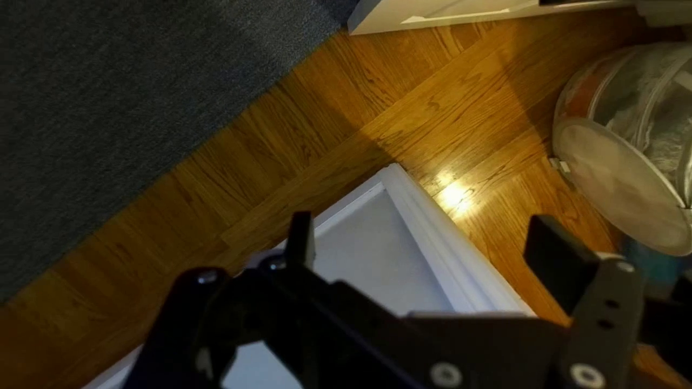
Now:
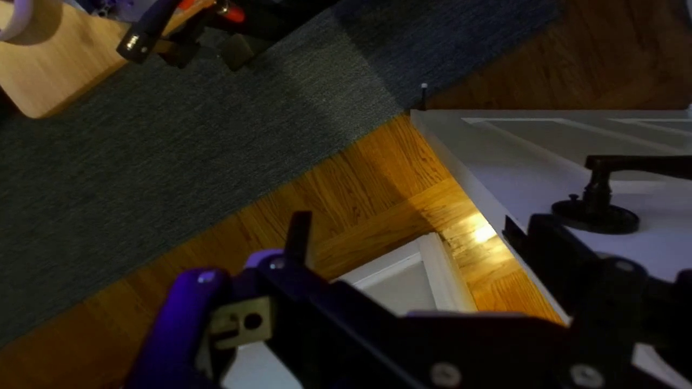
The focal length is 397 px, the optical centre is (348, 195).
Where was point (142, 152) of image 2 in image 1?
[46, 111]
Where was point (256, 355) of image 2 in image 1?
hidden
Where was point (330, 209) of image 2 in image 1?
[276, 152]
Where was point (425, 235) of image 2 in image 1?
[385, 167]
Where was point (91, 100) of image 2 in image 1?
out of view
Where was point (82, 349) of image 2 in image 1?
[16, 360]
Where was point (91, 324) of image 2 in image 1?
[21, 328]
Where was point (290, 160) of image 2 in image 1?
[222, 100]
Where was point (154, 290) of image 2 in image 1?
[90, 276]
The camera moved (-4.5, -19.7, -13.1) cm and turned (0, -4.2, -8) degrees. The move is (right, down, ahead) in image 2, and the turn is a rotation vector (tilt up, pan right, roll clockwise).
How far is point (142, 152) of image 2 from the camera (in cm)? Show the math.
In image 1: (46, 111)
Lens distortion: small
Corrected for the turn = (46, 111) rotated by (0, 4.2, 8) degrees = (103, 78)
Parallax in y = 78 - 152 = -74 px
Pixels from centre = 78 - 195 = -117 px
Depth = (focal length · move down - pixels from centre · move ahead) / parallax = (397 · (-19.7) - (-117) · (-13.1)) / (-74) = (-7820.9 - 1532.7) / (-74) = -9353.6 / (-74) = 126.4 cm
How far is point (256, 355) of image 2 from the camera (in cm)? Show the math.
In image 1: hidden, so can't triangulate
Depth by eye ≈ 132.7 cm
